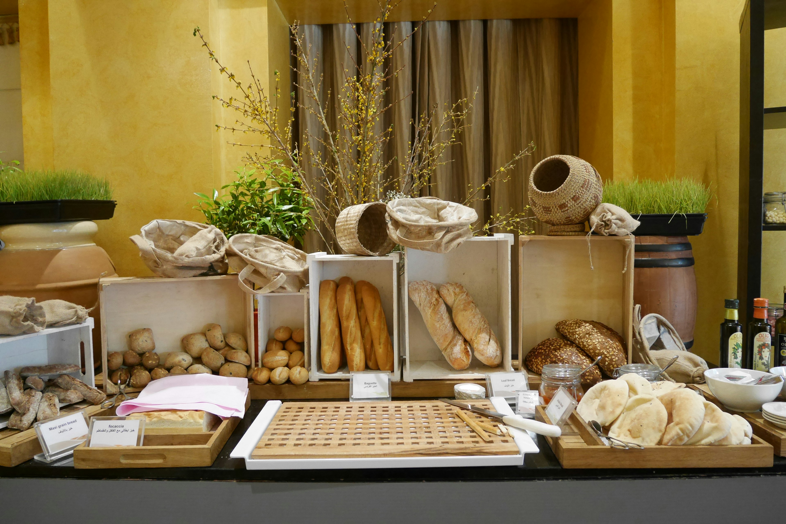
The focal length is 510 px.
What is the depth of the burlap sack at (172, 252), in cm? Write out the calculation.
Endpoints: (130, 239), (227, 239)
Actual span ≈ 32.0 cm
Span in the image = 227 − 130 = 97 px
Distance from the camera = focal length × actual span ÷ span in the image = 510 × 32.0 ÷ 97 = 168.2 cm
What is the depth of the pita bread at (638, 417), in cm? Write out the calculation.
Endpoints: (619, 415), (665, 430)
Actual span ≈ 11.3 cm
Span in the image = √((665 − 619)² + (430 − 415)²) = 48 px
Distance from the camera = focal length × actual span ÷ span in the image = 510 × 11.3 ÷ 48 = 120.1 cm
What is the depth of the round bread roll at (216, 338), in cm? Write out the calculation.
Endpoints: (210, 323), (219, 349)
Actual span ≈ 9.5 cm
Span in the image = √((219 − 210)² + (349 − 323)²) = 28 px
Distance from the camera = focal length × actual span ÷ span in the image = 510 × 9.5 ÷ 28 = 173.0 cm
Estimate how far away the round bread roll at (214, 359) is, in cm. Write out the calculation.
Endpoints: (202, 352), (221, 365)
Actual span ≈ 7.8 cm
Span in the image = √((221 − 202)² + (365 − 352)²) = 23 px
Distance from the camera = focal length × actual span ÷ span in the image = 510 × 7.8 ÷ 23 = 173.0 cm
